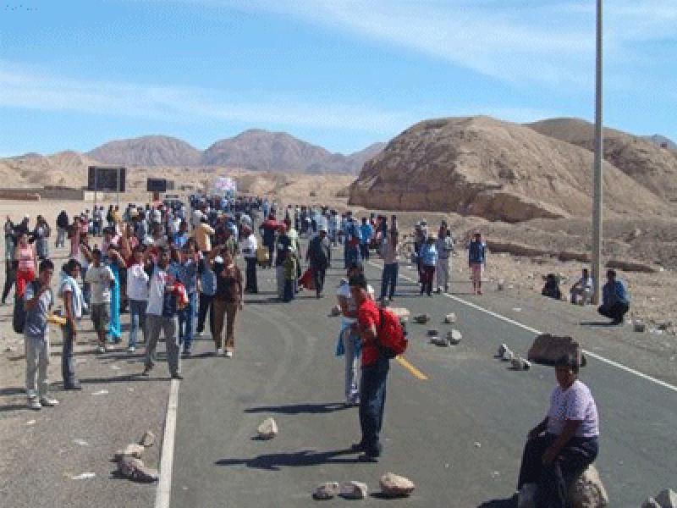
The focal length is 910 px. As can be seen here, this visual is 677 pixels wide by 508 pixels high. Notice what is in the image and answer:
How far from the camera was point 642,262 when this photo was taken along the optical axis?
37750 mm

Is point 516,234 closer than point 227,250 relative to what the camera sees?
No

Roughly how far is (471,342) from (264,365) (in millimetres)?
4353

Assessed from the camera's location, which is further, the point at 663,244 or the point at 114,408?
the point at 663,244

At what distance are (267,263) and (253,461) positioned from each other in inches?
676

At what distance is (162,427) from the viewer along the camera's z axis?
32.7 ft

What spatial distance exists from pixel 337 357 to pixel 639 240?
3244 centimetres

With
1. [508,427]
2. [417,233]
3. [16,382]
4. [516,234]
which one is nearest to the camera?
[508,427]

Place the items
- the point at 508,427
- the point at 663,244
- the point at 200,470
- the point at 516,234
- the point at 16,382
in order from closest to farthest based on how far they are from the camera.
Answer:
1. the point at 200,470
2. the point at 508,427
3. the point at 16,382
4. the point at 663,244
5. the point at 516,234

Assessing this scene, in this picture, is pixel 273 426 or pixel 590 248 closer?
pixel 273 426

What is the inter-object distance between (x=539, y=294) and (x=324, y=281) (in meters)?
5.90

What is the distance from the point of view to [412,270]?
3039 cm

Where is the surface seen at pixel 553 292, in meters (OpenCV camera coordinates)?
(5.94, 1.06, 25.06)

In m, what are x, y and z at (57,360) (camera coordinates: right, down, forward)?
(-4.32, 1.63, 13.96)

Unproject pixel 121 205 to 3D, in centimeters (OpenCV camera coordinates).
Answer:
(-1889, -423, 7906)

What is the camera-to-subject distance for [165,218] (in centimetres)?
3531

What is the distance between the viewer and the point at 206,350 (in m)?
14.7

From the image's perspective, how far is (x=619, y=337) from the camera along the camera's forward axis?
17.7m

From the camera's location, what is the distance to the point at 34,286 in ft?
36.4

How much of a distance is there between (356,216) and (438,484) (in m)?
57.0

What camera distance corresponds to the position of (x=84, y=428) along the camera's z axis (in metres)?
9.95

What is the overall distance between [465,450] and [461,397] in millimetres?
2476

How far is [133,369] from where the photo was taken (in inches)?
519
